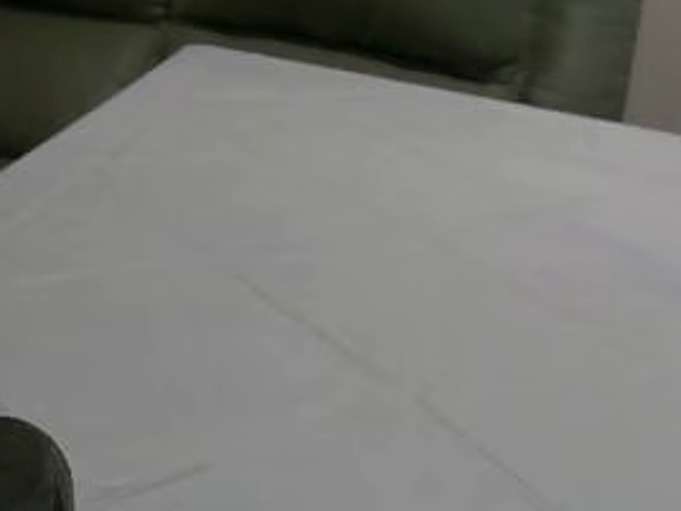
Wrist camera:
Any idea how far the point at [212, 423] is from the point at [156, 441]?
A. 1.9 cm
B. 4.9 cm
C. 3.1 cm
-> A. 1.9 cm
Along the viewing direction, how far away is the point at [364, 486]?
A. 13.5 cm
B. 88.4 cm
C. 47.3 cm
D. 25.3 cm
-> D. 25.3 cm
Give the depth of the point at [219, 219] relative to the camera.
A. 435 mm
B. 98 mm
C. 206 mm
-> A. 435 mm
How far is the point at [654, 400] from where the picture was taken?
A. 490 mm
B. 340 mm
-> B. 340 mm
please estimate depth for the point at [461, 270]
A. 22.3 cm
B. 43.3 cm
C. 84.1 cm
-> B. 43.3 cm
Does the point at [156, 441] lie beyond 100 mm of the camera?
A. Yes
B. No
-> A. Yes
